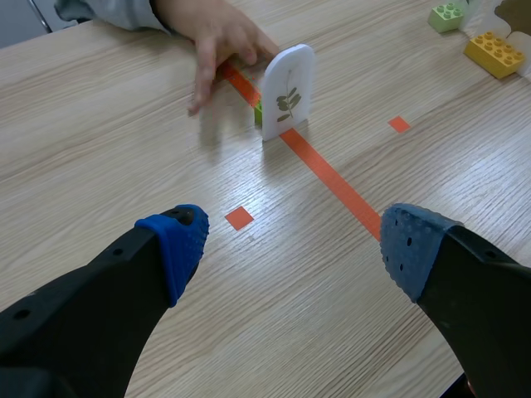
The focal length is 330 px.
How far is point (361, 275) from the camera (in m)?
0.277
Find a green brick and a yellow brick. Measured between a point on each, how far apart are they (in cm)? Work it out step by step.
Green brick: at (445, 18), depth ≈ 41.9 cm
Yellow brick: at (487, 50), depth ≈ 39.3 cm
Offset in the image plane ≈ 6.5 cm
Depth offset = 41.9 - 39.3 = 2.6 cm
Distance = √(offset in the image plane² + depth offset²) = √(6.5² + 2.6²) = 7.0 cm
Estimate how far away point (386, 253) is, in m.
0.127
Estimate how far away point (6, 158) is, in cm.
32.9
